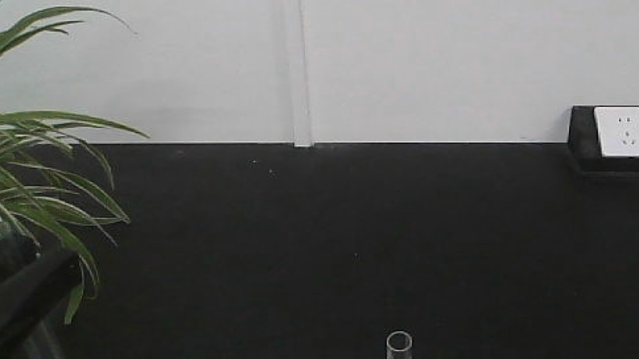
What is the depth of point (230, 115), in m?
1.050
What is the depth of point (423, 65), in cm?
101.1
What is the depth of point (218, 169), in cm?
101.8
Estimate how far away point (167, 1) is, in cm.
98.0
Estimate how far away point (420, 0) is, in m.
0.969
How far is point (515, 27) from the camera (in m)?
0.984
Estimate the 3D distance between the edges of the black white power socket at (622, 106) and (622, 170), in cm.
10.4
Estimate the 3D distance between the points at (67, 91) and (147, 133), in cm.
13.7
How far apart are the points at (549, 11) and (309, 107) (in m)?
0.403
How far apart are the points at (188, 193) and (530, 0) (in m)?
0.578
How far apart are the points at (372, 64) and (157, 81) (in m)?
0.347
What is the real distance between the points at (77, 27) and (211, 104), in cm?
23.1
